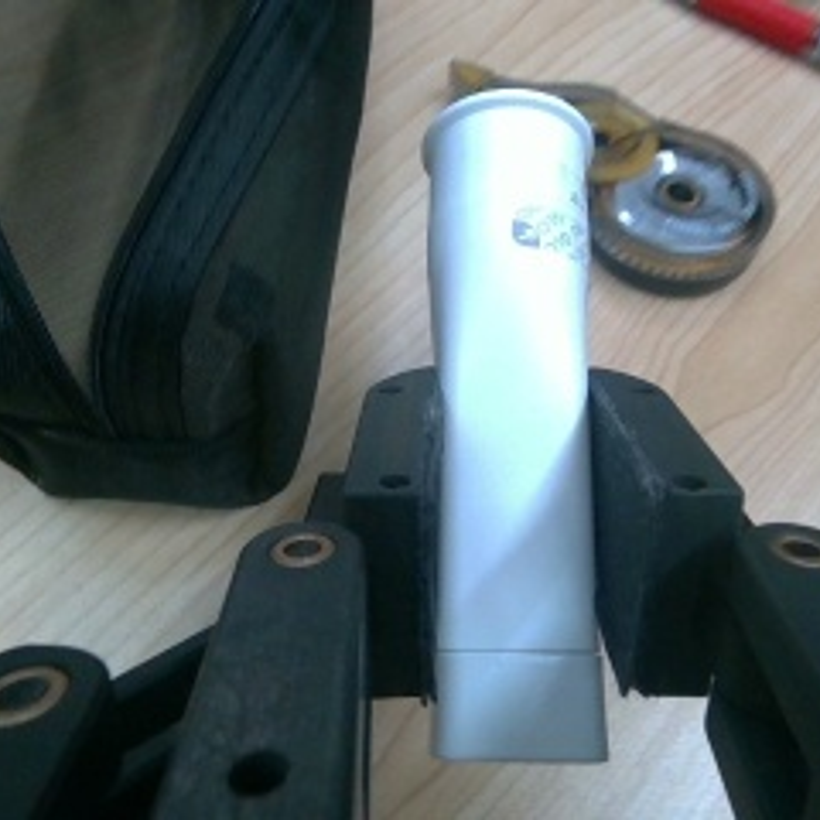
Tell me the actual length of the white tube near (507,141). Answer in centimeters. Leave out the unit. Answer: 9.5
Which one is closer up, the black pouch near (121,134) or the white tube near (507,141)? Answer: white tube
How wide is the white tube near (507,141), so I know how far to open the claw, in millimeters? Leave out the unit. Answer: 18
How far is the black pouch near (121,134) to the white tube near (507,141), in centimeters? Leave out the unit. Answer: 15.2
